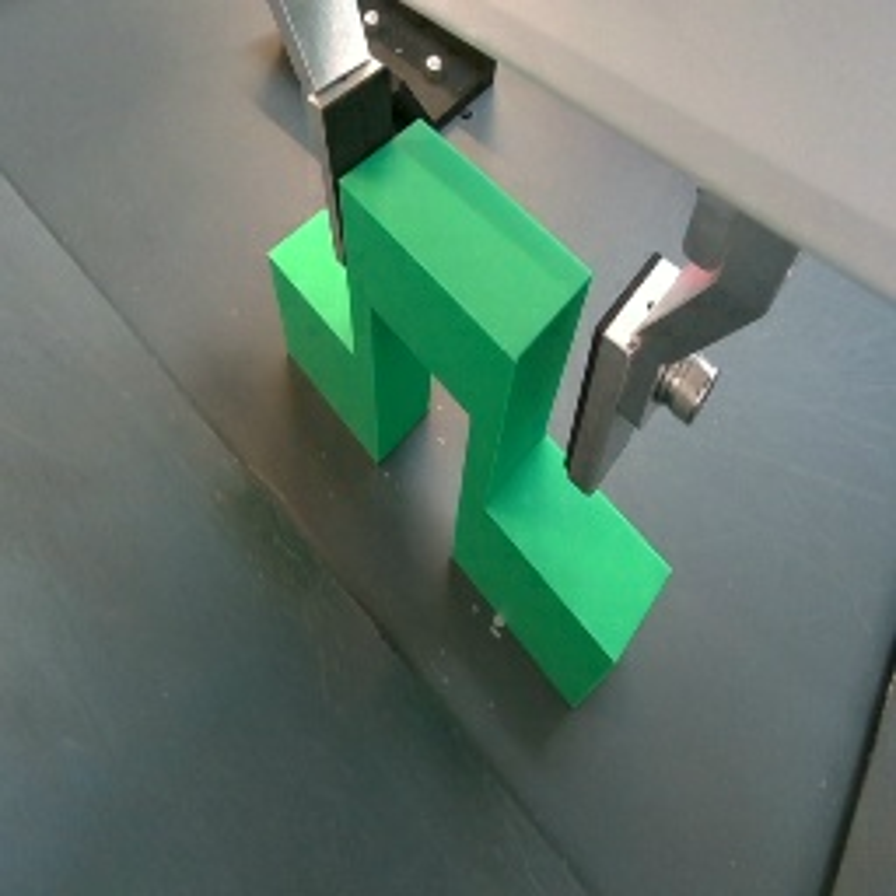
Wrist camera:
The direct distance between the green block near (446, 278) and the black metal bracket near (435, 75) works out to 224 mm.
